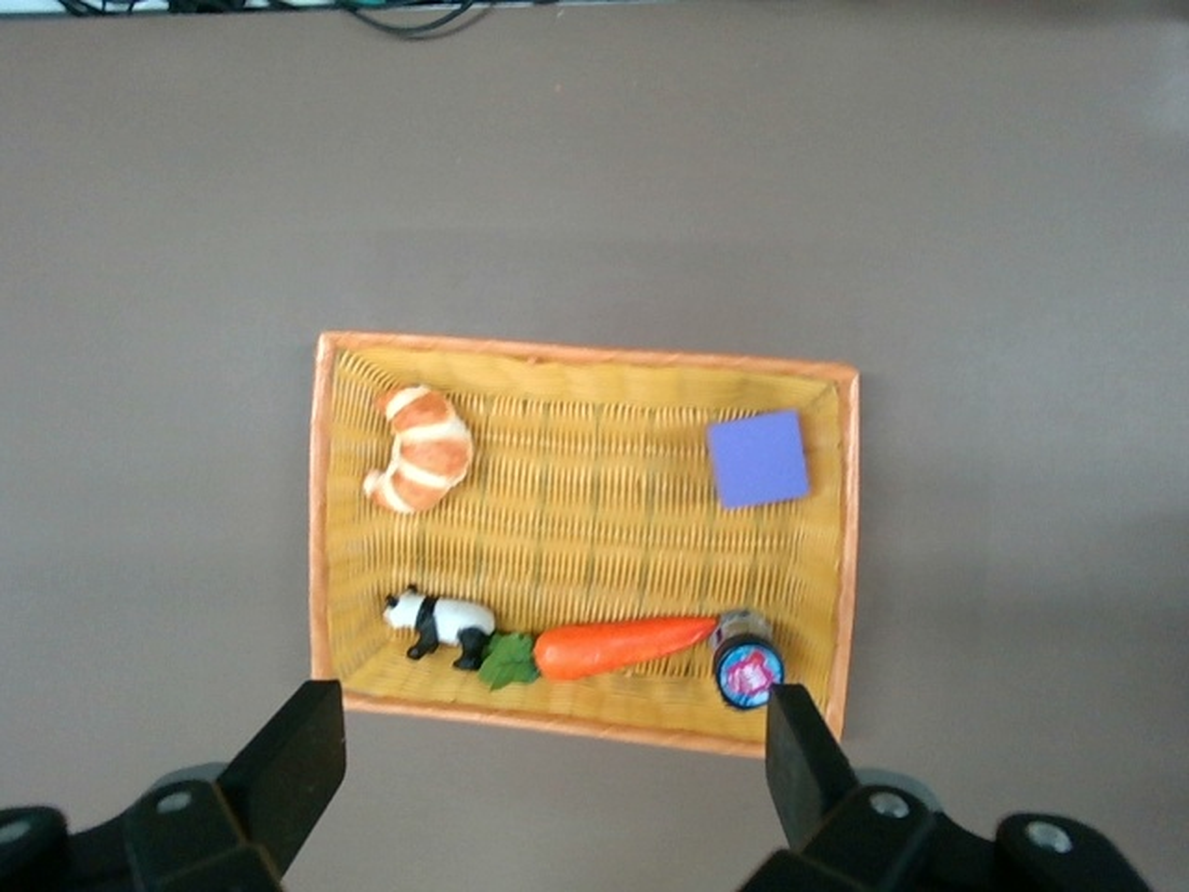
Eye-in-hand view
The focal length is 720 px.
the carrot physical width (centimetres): 3.5
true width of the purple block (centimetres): 6.3
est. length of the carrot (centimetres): 12.9
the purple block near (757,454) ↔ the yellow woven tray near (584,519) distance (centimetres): 15.4
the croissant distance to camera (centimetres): 54.0
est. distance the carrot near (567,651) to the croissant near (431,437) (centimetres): 19.3
